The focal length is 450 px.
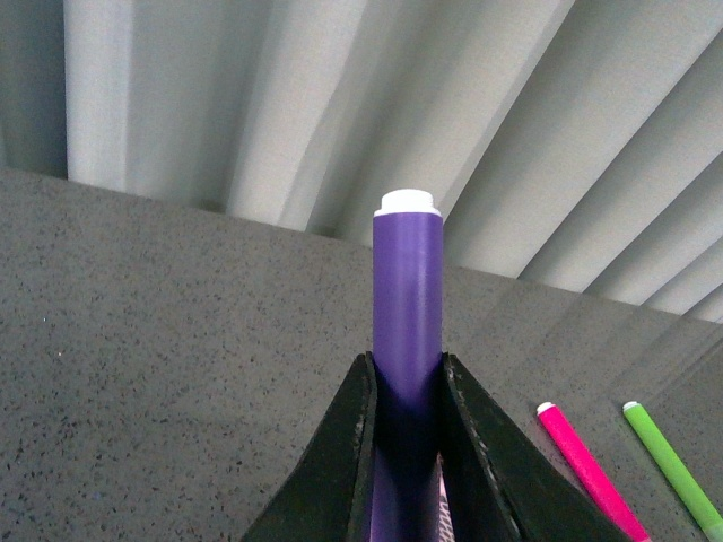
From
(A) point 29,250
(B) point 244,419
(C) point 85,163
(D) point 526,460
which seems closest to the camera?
(D) point 526,460

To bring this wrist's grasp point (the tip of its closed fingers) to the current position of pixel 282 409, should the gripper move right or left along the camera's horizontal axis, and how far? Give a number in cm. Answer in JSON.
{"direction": "left", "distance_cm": 5.5}

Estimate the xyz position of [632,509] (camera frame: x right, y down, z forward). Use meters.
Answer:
(0.196, 0.168, 0.323)

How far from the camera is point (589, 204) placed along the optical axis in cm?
49.7

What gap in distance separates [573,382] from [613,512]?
13.7 centimetres

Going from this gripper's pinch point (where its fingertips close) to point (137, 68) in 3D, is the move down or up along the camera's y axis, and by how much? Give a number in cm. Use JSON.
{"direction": "up", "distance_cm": 16.1}

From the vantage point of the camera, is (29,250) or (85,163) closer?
(29,250)

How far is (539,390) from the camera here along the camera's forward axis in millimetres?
388

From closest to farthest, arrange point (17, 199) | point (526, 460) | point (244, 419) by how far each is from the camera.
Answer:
1. point (526, 460)
2. point (244, 419)
3. point (17, 199)

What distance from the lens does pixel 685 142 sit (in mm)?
440

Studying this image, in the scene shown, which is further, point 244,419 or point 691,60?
point 691,60

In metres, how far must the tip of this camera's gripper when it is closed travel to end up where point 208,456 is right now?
0.16

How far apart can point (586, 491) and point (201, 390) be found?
271 millimetres

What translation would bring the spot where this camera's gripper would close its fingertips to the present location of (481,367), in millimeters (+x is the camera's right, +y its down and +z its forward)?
(92, 54, 276)

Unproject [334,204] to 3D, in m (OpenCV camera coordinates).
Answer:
(-0.027, -0.073, 0.457)

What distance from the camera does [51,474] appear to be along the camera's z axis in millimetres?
192

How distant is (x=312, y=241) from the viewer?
16.41 inches

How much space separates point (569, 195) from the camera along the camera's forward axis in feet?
1.48

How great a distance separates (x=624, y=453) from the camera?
1.208 feet

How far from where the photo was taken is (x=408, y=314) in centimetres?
8.9

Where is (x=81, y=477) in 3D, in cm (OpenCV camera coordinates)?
(-12.3, 8.8, 19.6)

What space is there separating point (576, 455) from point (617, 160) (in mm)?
307

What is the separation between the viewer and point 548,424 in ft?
1.13

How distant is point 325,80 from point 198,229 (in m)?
0.15

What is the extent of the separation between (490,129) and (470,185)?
0.09 meters

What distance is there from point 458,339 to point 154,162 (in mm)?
292
